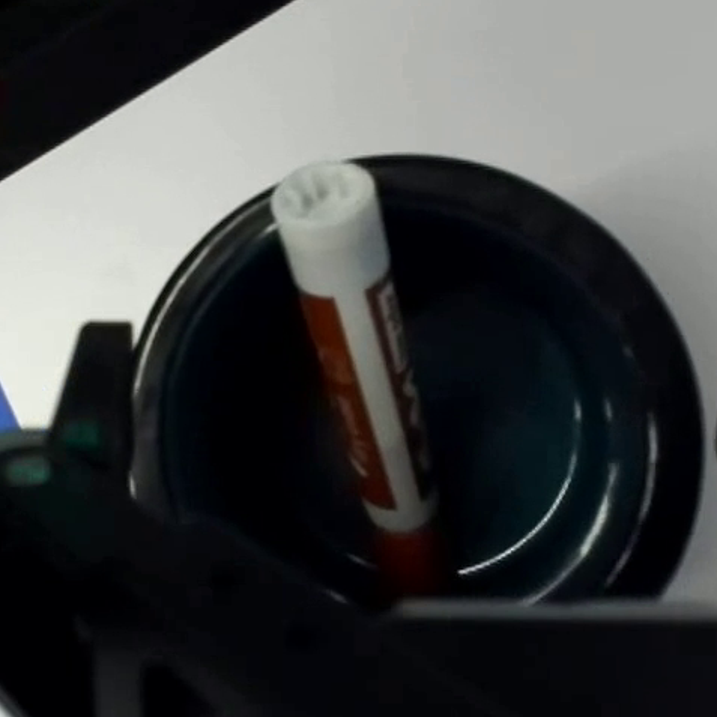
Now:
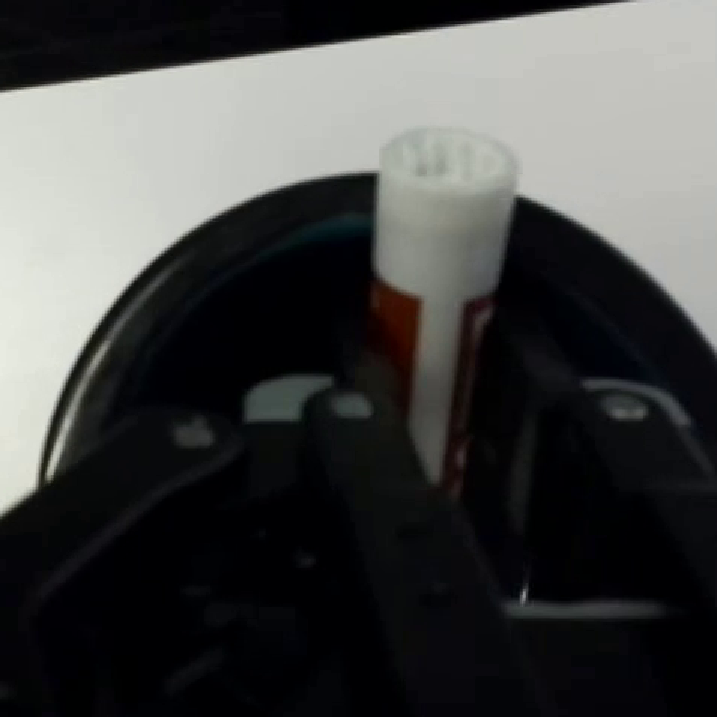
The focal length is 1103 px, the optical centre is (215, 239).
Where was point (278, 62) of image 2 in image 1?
[240, 46]
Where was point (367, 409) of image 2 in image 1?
on the gripper
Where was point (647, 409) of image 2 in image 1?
on the gripper
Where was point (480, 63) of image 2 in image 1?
out of view
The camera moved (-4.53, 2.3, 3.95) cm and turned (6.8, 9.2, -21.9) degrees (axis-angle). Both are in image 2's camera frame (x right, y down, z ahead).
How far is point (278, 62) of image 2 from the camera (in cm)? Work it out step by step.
Match in image 1: (240, 46)
Lens distortion: small
Corrected for the turn = (240, 46) rotated by (-6.8, -9.2, 21.9) degrees = (112, 165)
Shift in x = 112 - 278 = -166 px
Pixels from centre = 112 - 215 = -103 px
Depth = (focal length * move right - pixels from centre * move ahead) / shift = (1103 * (-4.53) - (-103) * 3.95) / (-166) = (-4996.59 - (-406.85)) / (-166) = -4589.74 / (-166) = 27.6 cm
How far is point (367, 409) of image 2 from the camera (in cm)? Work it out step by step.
Match in image 1: it moves with the camera, so can't triangulate
Depth ~ 12.7 cm
